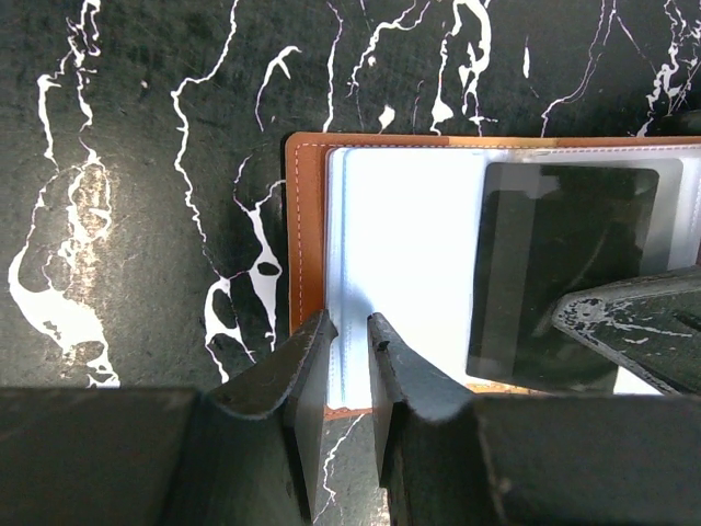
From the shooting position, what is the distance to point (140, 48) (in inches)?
4.72

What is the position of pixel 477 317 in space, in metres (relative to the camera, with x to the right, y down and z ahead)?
(0.048, 0.019, 0.165)

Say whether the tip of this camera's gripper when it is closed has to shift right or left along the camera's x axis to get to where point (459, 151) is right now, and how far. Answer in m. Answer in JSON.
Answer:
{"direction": "right", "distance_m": 0.039}

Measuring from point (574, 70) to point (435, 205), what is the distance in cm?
8.1

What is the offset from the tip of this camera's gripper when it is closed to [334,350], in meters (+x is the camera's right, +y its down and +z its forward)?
(-0.004, 0.010, 0.004)

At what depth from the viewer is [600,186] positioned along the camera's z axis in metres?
0.147

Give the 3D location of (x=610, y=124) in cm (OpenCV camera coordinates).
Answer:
(10.7, -5.9, 17.6)

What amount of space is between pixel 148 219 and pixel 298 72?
65 millimetres

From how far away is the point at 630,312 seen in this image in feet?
0.454

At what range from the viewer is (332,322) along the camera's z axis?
14.9 cm

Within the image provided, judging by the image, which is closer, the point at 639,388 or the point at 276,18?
the point at 276,18

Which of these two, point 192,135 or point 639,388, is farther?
point 639,388

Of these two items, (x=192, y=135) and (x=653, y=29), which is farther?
(x=653, y=29)

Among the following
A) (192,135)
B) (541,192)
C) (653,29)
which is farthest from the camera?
(653,29)

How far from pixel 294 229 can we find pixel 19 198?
0.079 metres

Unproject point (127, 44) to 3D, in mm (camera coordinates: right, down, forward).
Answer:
(-63, -63, 119)

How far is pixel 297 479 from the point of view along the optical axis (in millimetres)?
76

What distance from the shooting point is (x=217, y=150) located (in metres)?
0.132

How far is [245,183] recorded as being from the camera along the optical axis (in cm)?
13.7

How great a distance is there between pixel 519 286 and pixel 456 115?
0.067m

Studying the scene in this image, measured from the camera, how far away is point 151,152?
0.127 metres

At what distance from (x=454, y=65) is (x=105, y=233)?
0.419 feet

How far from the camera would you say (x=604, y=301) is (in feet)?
0.465

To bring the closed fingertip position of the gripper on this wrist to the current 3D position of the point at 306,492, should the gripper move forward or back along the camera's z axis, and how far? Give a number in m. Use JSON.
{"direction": "back", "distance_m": 0.058}

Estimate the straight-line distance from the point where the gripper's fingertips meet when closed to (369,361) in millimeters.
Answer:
17

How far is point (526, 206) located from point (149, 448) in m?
0.148

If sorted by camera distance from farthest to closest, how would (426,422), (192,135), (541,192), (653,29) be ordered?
(653,29) > (541,192) > (192,135) > (426,422)
